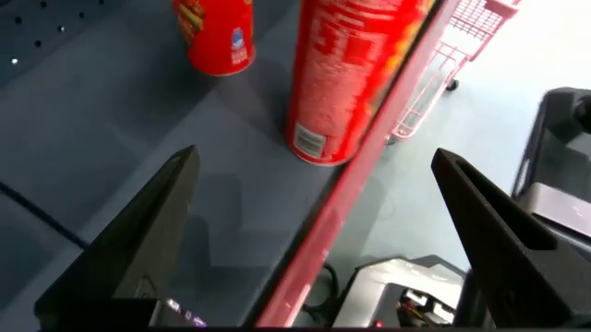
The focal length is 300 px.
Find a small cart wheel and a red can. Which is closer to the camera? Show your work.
Small cart wheel: pixel (454, 83), depth ≈ 159.0 cm
Red can: pixel (214, 19), depth ≈ 24.0 cm
Comparison: 24.0 < 159.0
Closer: red can
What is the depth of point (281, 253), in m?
0.22
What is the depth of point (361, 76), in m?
0.18
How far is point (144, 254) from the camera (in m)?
0.08
